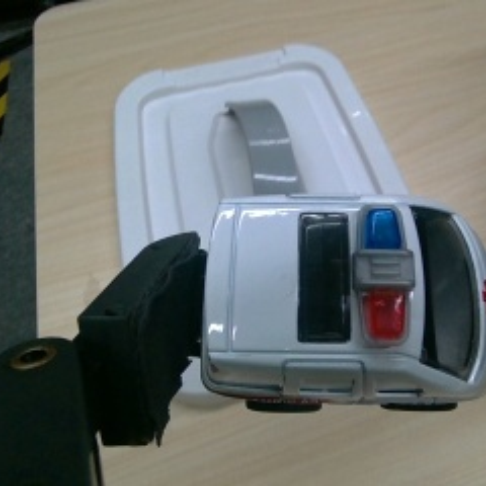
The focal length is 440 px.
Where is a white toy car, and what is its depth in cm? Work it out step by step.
Position in the image: (351, 298)
Opposite edges: (350, 197), (350, 401)
Span in pixels = 401 - 197 = 204 px
True span ~ 3.8 cm
Distance from the camera = focal length * true span / span in pixels = 440 * 3.8 / 204 = 8.2 cm
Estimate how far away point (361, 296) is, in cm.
7.7
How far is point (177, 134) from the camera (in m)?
0.30
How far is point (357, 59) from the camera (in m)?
0.34
